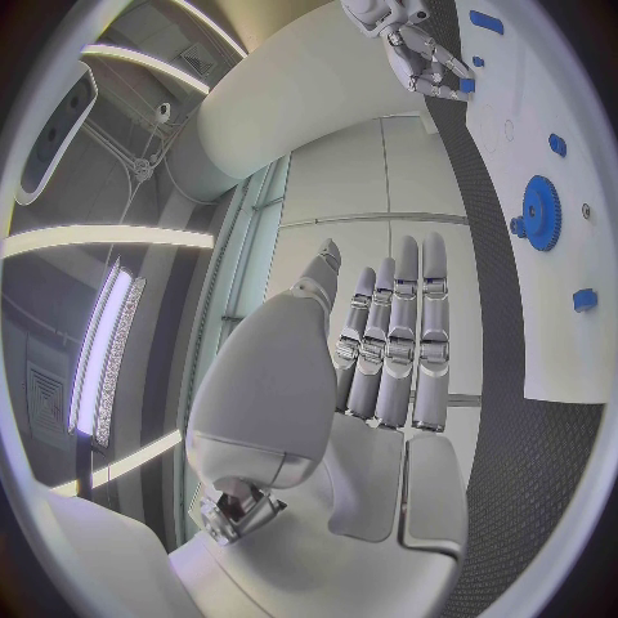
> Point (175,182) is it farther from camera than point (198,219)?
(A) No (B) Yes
A
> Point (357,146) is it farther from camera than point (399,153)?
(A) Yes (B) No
A
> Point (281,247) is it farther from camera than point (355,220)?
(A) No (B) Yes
B
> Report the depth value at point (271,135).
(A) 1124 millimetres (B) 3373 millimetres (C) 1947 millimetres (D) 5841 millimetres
A
